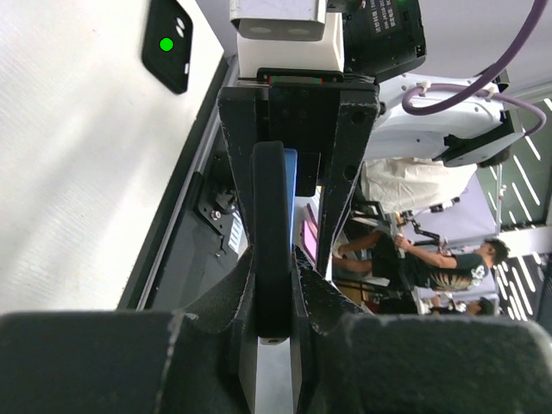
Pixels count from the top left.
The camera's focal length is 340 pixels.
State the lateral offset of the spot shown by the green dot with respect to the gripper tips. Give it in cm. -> left 15.1 cm
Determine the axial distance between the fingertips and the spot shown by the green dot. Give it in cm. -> 38.8 cm
